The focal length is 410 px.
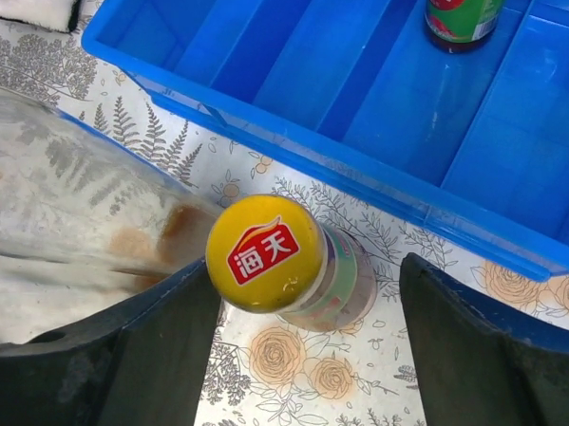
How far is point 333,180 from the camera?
0.976ft

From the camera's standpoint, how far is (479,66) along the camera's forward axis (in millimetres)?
296

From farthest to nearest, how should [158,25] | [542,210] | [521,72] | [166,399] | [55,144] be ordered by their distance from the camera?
1. [158,25]
2. [521,72]
3. [542,210]
4. [55,144]
5. [166,399]

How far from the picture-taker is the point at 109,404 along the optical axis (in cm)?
7.1

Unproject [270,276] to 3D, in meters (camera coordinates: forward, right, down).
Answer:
(0.108, -0.004, 0.017)

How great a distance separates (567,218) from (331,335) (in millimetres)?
175

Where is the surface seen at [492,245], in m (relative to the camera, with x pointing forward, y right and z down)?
(0.247, 0.130, 0.020)

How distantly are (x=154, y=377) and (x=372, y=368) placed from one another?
21.4 cm

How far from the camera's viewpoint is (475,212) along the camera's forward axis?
0.198 metres

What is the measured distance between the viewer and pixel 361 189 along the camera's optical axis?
282 mm

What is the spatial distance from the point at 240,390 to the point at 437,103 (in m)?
0.251

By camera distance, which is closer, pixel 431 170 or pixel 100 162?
pixel 100 162

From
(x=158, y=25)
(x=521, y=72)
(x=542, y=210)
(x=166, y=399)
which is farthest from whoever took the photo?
(x=158, y=25)

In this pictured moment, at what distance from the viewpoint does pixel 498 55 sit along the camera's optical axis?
294mm

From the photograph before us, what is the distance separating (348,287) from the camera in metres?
0.154

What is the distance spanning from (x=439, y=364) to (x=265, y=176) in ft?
0.782

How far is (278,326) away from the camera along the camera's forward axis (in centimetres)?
29.3

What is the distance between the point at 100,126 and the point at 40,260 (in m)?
0.252

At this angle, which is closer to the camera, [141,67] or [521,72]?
[141,67]

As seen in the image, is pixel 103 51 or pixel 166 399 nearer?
pixel 166 399

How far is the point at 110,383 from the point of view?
71 mm

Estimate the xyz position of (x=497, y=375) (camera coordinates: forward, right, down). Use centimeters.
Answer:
(6.7, 3.6, 2.8)

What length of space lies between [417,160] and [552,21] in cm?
14.6
